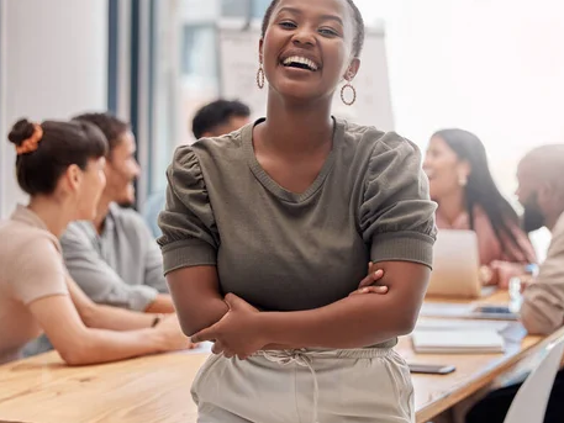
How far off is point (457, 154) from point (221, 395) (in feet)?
10.8

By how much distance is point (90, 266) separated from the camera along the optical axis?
3252 mm

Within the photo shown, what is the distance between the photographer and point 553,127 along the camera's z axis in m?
5.31

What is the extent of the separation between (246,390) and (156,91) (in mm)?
4708

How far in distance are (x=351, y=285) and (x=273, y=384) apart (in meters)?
0.19

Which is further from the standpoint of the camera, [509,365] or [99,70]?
[99,70]

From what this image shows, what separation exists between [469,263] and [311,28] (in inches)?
102

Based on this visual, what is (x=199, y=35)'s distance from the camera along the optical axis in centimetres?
610

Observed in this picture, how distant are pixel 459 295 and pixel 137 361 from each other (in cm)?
176

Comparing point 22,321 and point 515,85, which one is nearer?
point 22,321

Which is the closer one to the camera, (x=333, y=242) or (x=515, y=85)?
(x=333, y=242)

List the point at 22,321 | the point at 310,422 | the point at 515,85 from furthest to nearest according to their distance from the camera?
the point at 515,85
the point at 22,321
the point at 310,422

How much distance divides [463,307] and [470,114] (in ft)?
6.66

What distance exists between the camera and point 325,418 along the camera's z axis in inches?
58.4

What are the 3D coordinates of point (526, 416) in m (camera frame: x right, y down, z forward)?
(0.55, 0.46, 2.33)

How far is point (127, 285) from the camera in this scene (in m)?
3.42

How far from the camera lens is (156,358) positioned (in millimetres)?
2671

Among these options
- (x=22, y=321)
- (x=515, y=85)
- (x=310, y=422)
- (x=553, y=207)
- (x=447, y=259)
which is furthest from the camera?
(x=515, y=85)

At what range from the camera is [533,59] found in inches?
210

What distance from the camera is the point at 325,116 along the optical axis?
1615 millimetres

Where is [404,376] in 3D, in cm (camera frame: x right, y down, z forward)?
(18, 25, 154)

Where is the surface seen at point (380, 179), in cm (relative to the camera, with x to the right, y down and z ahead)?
(15, -5, 154)

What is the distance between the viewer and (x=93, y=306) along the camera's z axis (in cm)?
289
